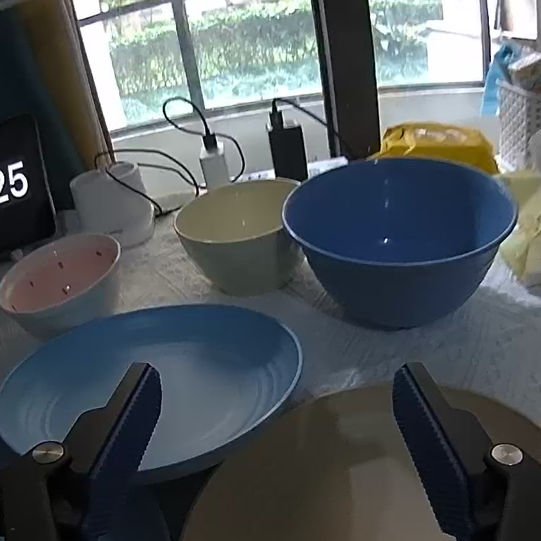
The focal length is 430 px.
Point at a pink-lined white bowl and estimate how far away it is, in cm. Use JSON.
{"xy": [74, 265], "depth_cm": 38.3}
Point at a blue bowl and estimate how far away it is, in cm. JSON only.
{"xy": [399, 237], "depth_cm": 36.1}
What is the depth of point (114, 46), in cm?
177.5
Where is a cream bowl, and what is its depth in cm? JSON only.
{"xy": [240, 215], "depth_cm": 41.0}
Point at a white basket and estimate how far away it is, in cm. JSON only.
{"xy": [523, 112], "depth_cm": 41.4}
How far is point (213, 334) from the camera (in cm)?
30.6
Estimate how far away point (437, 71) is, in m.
1.981
